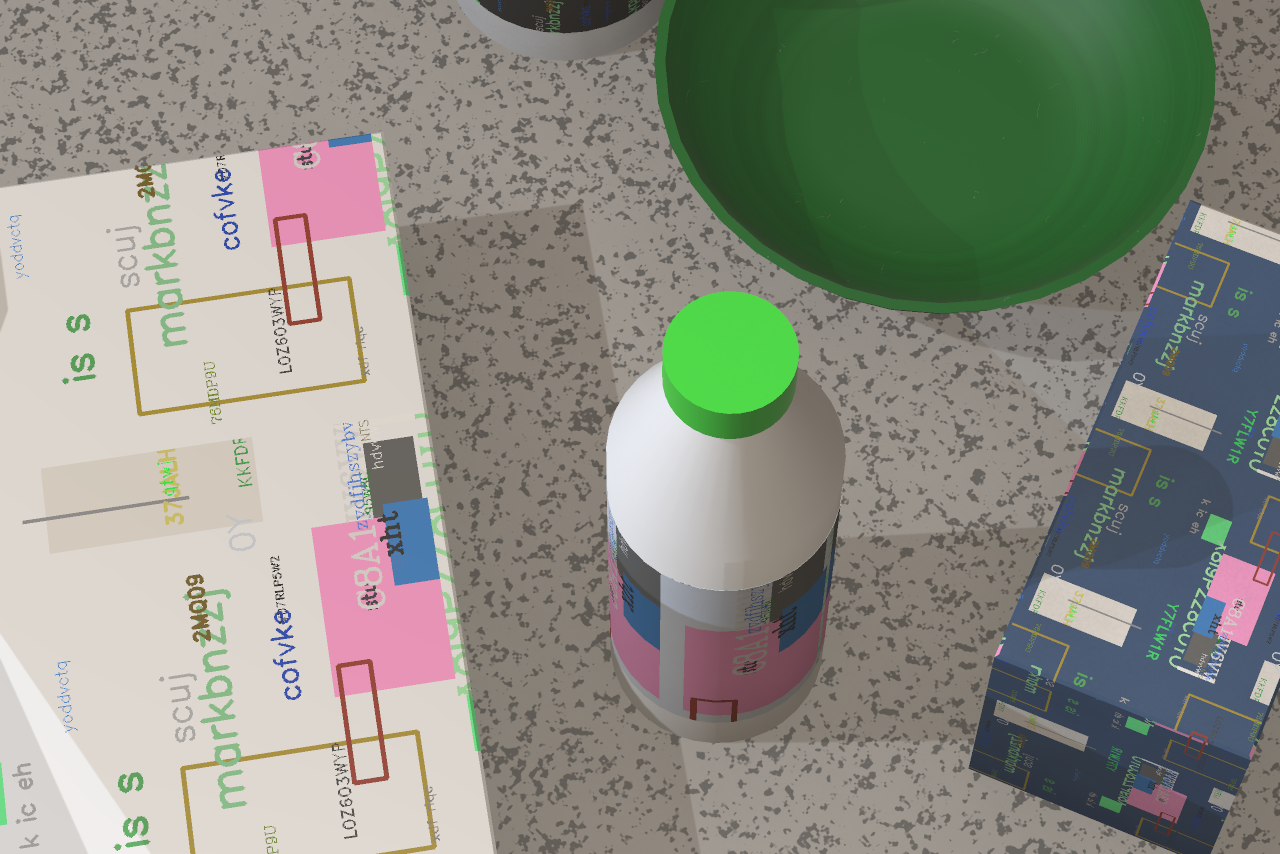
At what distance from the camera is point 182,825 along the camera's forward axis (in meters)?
0.890

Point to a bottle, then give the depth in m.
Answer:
[722,524], 0.841 m

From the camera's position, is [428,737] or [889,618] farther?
[889,618]

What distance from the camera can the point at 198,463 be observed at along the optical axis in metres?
0.931

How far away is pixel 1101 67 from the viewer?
1.030m

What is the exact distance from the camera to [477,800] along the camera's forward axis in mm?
893

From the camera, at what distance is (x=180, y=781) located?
2.936ft

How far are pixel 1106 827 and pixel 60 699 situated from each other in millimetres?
266

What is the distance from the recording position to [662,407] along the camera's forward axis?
83.3 centimetres

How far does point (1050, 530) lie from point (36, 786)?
0.253m

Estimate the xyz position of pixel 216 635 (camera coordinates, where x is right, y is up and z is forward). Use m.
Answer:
(-0.104, -0.051, 0.911)

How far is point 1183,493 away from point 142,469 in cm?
25.9

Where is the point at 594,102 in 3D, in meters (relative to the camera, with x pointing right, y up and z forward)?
(-0.013, 0.091, 1.037)

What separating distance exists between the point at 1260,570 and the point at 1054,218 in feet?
0.515

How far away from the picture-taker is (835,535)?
0.884 m

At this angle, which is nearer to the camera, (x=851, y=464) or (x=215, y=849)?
(x=215, y=849)

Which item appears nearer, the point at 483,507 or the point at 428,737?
the point at 428,737

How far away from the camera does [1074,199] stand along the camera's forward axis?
101.5cm
